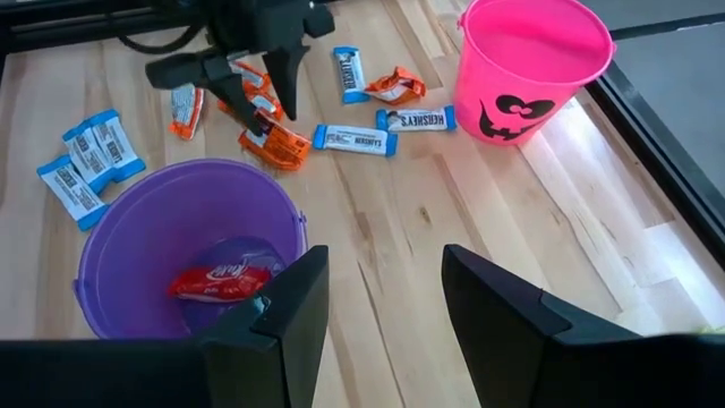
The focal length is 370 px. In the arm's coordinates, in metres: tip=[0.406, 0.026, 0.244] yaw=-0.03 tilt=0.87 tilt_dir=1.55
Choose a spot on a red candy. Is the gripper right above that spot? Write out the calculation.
Red candy: pixel (221, 278)
Where the gripper would land: (378, 361)
Error right in the picture ≈ -0.140 m
Error up in the picture ≈ 0.066 m
Picture right, in the arm's axes = (cos(yaw), sin(yaw)) = (cos(-0.03), sin(-0.03)) = (1.000, -0.030)
Picture up, in the arm's axes = (-sin(yaw), cos(yaw)) = (0.030, 1.000)
Move = error right * picture right + error up * picture up = -0.140 * (1.000, -0.030) + 0.066 * (0.030, 1.000) = (-0.138, 0.070) m
New position = tip + move = (0.406, 0.026) + (-0.138, 0.070) = (0.268, 0.096) m
Distance to move = sqrt((-0.138)^2 + 0.070^2) = 0.155 m
Lined up (within 0.02 m)? 0.155 >= 0.02, so no
